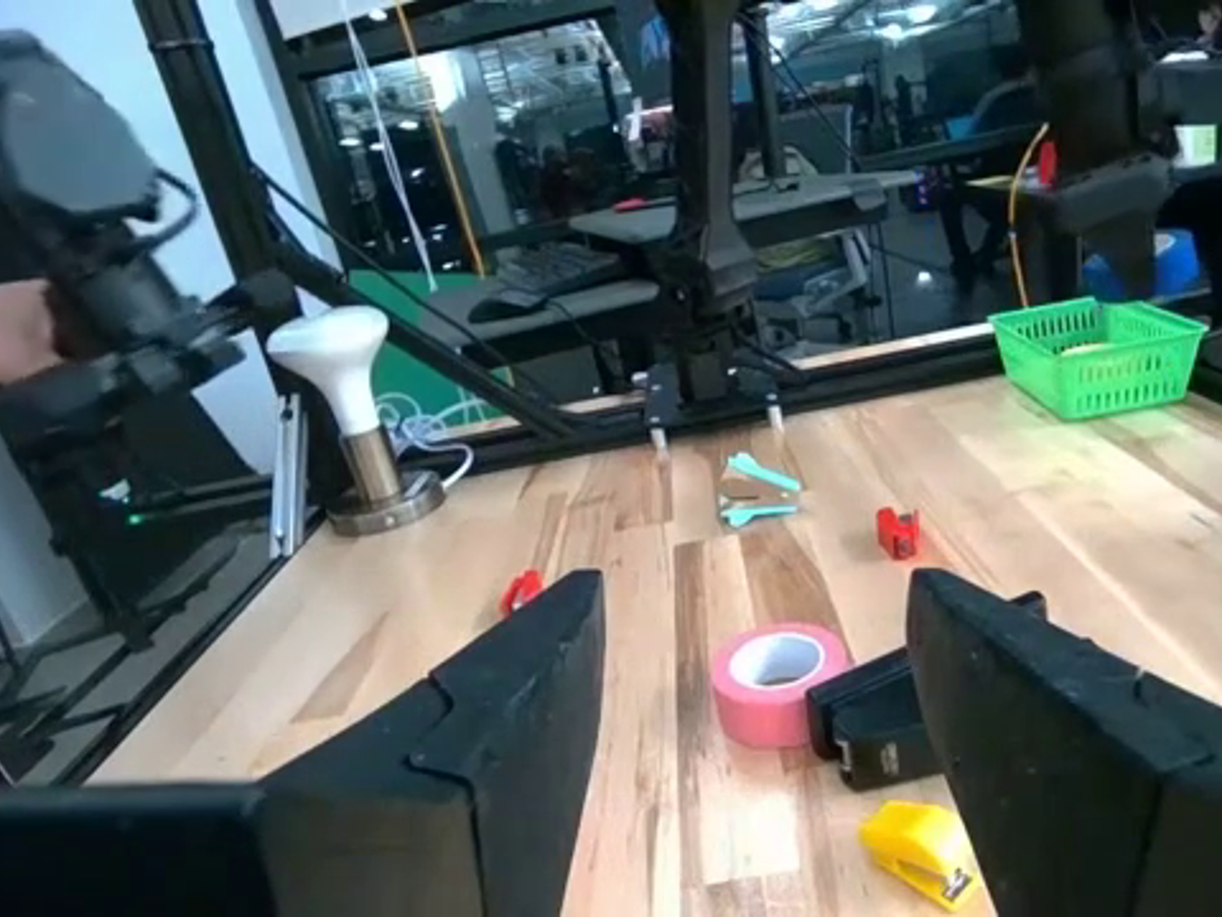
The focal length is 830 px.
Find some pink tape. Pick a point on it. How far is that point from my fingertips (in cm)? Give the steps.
Where the fingertips would meet: pixel (773, 605), depth ≈ 10.9 cm
Pink tape: pixel (777, 686), depth ≈ 35.0 cm
Forward = object depth − fingertip depth = 35.0 − 10.9 = 24.1 cm
Right of the fingertips ≈ 2.5 cm
Down from the fingertips ≈ 7.5 cm
Distance = √(forward² + right² + down²) = √(24.1² + 2.5² + 7.5²) = 25.4 cm
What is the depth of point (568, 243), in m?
1.553
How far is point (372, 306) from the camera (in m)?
0.703
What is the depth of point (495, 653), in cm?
7.9
